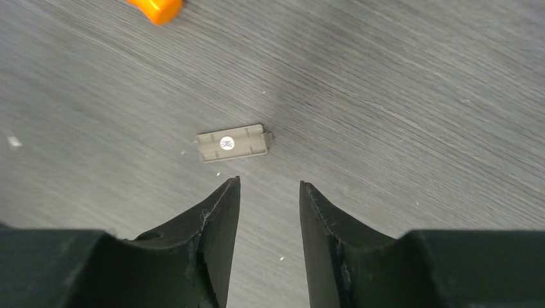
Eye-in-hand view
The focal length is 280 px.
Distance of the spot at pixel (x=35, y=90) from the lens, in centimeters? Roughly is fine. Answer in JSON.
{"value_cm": 23}
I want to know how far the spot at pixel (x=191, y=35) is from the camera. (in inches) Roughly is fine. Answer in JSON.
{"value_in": 8}
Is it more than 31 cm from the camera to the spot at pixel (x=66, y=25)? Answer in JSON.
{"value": false}
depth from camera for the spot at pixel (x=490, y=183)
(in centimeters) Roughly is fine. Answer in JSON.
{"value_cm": 20}
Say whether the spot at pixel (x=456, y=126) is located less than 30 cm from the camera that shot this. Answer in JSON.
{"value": true}
